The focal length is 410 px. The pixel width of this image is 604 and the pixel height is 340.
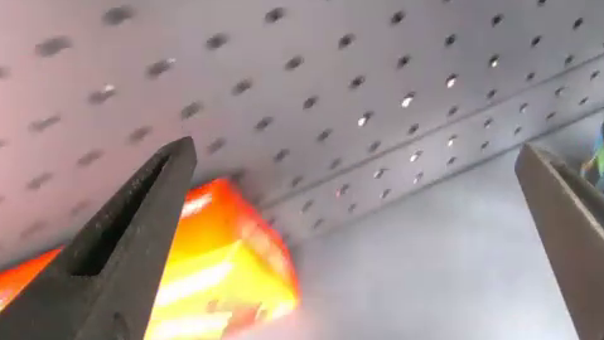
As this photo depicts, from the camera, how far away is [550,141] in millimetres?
278

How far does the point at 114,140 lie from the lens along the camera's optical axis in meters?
0.174

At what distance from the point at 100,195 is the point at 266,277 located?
0.089 meters

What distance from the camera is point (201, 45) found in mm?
157

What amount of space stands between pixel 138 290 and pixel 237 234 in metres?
0.098

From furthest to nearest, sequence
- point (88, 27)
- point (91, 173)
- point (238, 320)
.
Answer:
point (238, 320)
point (91, 173)
point (88, 27)

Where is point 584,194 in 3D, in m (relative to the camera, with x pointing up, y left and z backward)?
(-0.006, -0.066, -0.093)

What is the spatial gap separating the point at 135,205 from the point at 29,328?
34 millimetres

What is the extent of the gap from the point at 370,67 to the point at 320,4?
0.043m

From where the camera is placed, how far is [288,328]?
24.8 centimetres

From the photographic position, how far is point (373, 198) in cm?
26.7

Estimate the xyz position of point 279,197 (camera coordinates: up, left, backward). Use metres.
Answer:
(-0.015, 0.012, -0.238)

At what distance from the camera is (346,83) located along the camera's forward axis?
0.642ft

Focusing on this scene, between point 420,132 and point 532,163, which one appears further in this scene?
point 420,132

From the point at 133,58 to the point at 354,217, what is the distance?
0.172 m

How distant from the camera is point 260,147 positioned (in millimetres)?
206

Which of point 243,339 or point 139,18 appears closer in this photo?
point 139,18

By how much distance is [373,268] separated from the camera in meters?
0.257

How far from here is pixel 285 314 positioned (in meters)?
0.253

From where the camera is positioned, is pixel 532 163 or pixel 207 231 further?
pixel 207 231

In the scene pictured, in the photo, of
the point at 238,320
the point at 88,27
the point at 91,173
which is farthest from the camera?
the point at 238,320

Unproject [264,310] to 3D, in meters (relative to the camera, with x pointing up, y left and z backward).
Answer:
(-0.082, 0.021, -0.241)

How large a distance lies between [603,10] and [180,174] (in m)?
0.236
